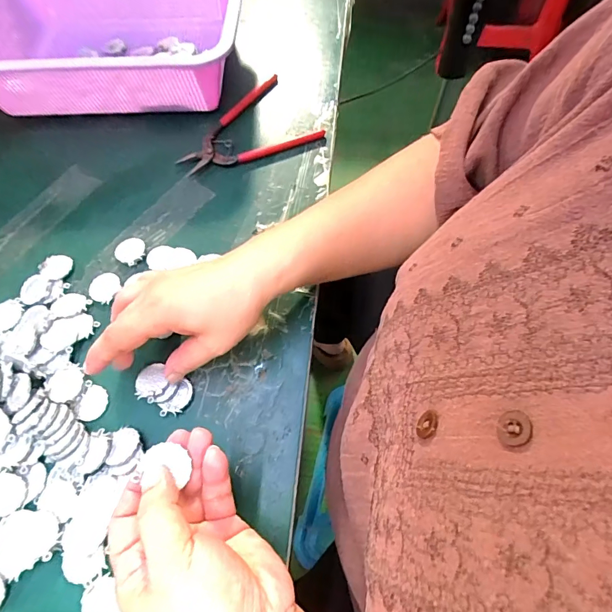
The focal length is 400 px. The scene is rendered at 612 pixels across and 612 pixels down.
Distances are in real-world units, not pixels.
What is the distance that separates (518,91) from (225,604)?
309mm

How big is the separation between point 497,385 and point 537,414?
0.018 metres

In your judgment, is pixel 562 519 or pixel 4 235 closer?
pixel 562 519

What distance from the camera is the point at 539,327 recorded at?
15.6 centimetres

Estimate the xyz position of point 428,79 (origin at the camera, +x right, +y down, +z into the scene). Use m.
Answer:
(0.413, -0.763, 1.359)

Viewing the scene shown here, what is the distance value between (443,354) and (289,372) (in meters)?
0.160

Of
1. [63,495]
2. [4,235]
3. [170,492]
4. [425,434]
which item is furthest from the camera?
[4,235]

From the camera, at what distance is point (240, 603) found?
18.0 cm

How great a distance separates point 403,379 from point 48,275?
330 mm

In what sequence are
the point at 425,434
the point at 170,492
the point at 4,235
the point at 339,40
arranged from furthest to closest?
the point at 339,40 → the point at 4,235 → the point at 170,492 → the point at 425,434

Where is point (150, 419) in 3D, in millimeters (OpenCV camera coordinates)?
(-119, 87, 309)

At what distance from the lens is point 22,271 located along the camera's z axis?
0.371 meters

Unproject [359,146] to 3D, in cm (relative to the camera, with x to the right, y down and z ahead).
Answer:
(20.4, -60.3, 152.4)

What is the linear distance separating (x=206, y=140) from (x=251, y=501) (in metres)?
0.350

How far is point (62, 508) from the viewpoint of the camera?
280 millimetres

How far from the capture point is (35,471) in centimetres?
29.5

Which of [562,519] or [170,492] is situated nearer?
[562,519]

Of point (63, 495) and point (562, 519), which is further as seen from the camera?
point (63, 495)

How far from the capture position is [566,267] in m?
0.156

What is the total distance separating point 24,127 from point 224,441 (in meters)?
0.411

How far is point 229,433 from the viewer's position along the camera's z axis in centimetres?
30.6

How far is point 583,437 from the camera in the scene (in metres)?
0.133

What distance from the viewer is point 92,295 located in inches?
14.04
